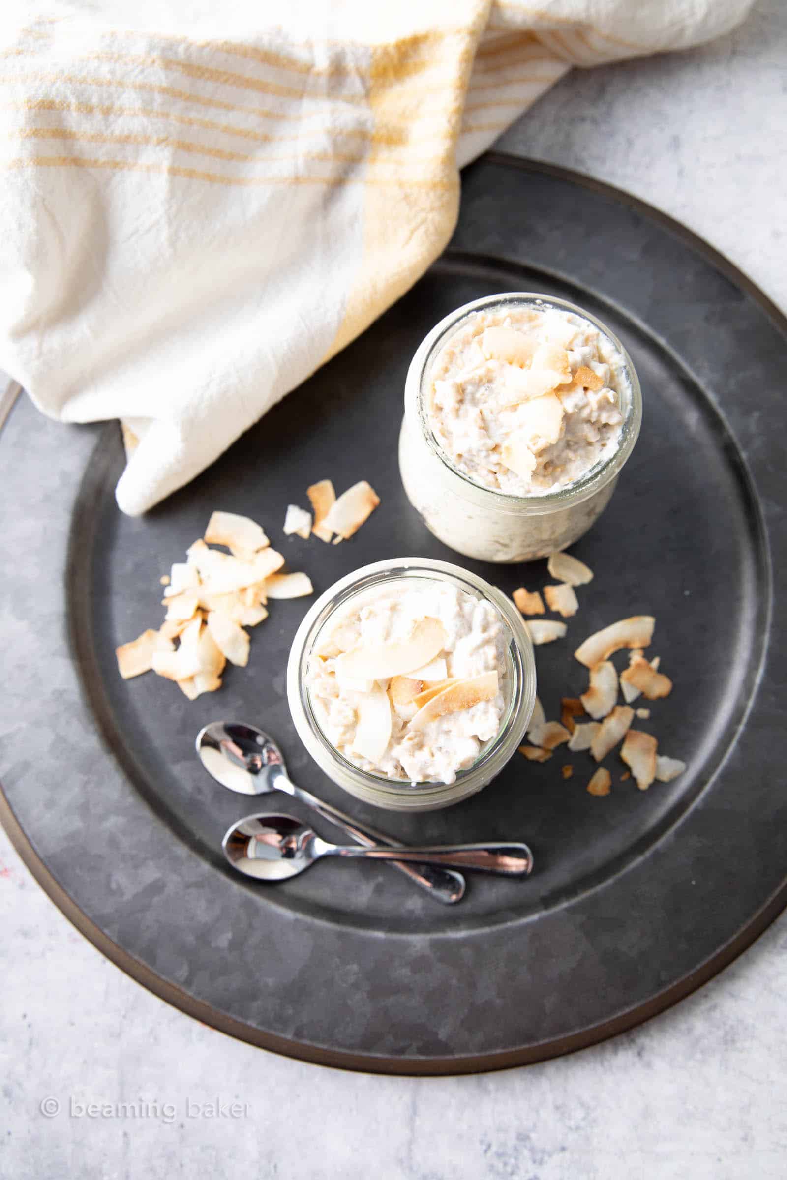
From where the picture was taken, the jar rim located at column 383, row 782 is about fifteen inches away.
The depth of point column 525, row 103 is nineteen inches.
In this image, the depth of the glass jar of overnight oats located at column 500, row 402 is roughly fifteen inches.
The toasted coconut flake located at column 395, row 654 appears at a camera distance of fourteen inches.
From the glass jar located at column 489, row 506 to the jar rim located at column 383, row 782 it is four inches.
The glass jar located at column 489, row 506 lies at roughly fifteen inches from the camera.
